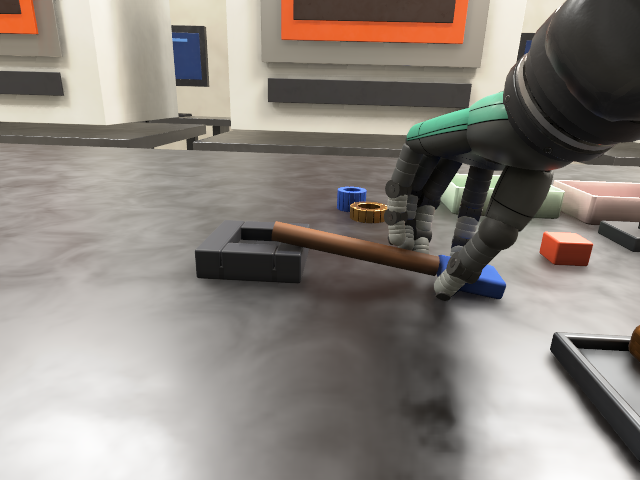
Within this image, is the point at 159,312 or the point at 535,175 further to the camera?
the point at 159,312

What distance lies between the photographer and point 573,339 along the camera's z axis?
22.7cm

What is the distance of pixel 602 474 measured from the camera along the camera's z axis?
0.158 metres

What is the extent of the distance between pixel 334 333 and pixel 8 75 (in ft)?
5.895

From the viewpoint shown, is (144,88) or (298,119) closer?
(298,119)

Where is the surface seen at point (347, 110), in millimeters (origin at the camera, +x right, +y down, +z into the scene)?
(98, -460, 1468)

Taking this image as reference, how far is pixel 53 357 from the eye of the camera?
21.8 centimetres

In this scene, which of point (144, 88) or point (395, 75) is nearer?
point (395, 75)

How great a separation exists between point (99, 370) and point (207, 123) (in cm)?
318.4

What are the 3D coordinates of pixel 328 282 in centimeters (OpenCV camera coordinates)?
(0.6, 3.2, 31.5)

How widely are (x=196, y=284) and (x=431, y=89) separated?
52.16 inches

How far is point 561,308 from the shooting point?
286 millimetres

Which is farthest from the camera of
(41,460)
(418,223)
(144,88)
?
(144,88)

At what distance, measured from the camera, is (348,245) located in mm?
305

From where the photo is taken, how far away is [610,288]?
31.9 cm

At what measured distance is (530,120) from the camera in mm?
184

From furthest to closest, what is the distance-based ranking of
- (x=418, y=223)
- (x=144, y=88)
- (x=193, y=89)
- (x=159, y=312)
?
(x=193, y=89) > (x=144, y=88) > (x=418, y=223) > (x=159, y=312)

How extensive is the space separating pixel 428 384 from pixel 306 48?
1.395 meters

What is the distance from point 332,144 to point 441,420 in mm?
1392

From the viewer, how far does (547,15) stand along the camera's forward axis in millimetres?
3977

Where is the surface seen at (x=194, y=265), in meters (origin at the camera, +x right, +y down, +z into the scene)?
(-0.103, 0.021, 0.339)

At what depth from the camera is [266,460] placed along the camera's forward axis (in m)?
0.160

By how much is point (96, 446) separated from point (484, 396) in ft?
0.562
